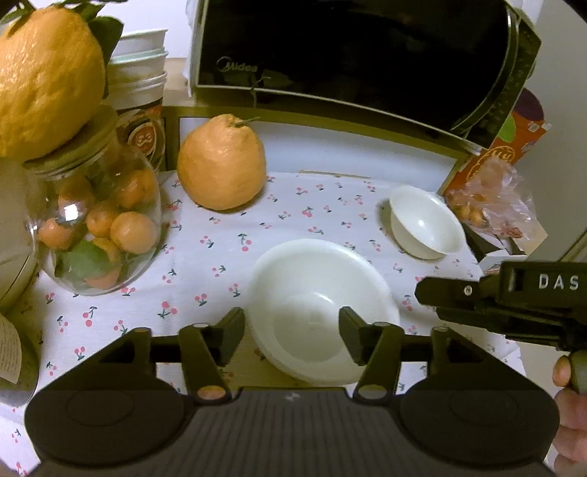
### Camera distance of the spot at pixel <365, 262>?
(A) 0.117 m
(B) 0.062 m
(C) 0.219 m
C

### In terms of distance from the camera, does the spot at pixel <175, 73> exceed the spot at pixel <372, 341>?
(A) Yes
(B) No
A

### Say how much deeper the spot at pixel <250, 353> sits than the spot at pixel <388, 366>.
(A) 0.074 m
(B) 0.235 m
(C) 0.132 m
C

### Checking: how far is the spot at pixel <388, 366> from the spot at pixel <372, 341>?
(A) 0.034 m
(B) 0.084 m
(C) 0.054 m
(D) 0.022 m
A

### Which of these two is further from the camera: the spot at pixel <172, 209>, the spot at pixel <375, 233>?
(A) the spot at pixel <172, 209>
(B) the spot at pixel <375, 233>
B

